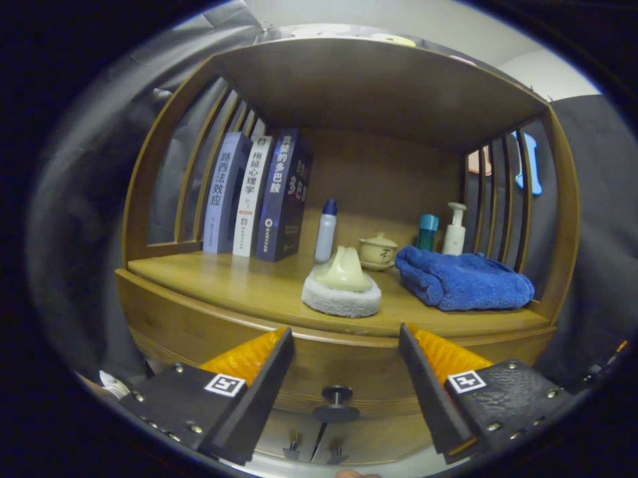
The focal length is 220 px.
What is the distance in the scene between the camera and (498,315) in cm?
17.6

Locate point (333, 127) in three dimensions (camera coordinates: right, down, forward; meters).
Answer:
(0.027, -0.330, 0.492)

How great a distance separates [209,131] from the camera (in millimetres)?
288

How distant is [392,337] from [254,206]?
0.315 m

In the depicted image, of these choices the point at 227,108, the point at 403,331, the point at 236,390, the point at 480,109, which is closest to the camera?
the point at 236,390

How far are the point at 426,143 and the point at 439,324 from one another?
1.660ft

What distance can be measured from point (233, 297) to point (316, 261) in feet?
0.829

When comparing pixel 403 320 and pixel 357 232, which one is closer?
pixel 403 320

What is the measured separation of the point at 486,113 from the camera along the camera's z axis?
23.8cm

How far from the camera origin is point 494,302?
0.582 ft

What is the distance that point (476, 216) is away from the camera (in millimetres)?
406

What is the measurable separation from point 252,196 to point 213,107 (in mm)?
212

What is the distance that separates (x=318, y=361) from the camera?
0.467 feet

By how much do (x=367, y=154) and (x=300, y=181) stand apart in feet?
0.670

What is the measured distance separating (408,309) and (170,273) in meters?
0.267

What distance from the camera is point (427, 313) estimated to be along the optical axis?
0.195 metres

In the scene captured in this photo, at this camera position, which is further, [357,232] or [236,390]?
[357,232]

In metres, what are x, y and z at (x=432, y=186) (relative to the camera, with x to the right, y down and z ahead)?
(0.280, -0.155, 0.480)

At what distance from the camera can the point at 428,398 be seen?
2.39 inches

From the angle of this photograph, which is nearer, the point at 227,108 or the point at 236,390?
the point at 236,390

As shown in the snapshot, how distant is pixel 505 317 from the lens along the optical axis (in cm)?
17.1

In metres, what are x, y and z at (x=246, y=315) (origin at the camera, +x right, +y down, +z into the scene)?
(-0.063, 0.072, 0.166)

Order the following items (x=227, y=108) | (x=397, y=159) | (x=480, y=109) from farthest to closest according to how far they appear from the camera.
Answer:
(x=397, y=159) → (x=227, y=108) → (x=480, y=109)
